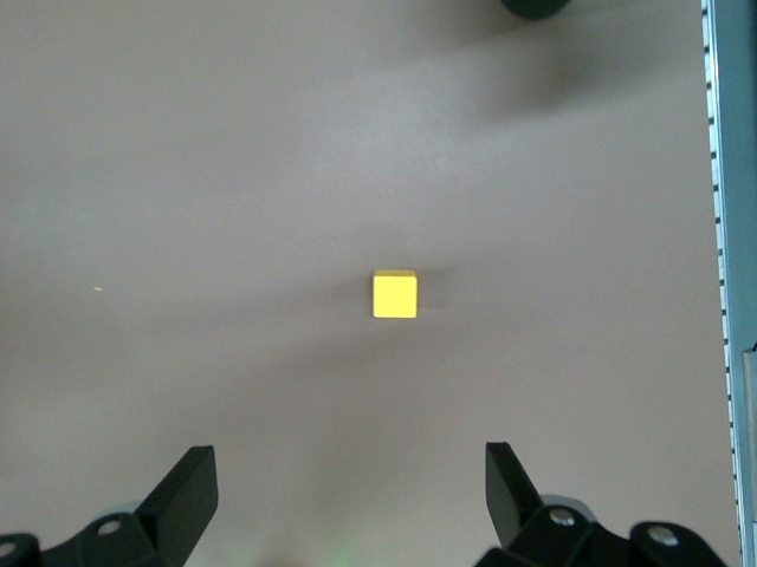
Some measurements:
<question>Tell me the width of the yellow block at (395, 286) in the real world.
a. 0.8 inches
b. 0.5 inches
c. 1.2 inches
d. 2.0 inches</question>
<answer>d.</answer>
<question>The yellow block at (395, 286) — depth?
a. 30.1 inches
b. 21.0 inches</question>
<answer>b.</answer>
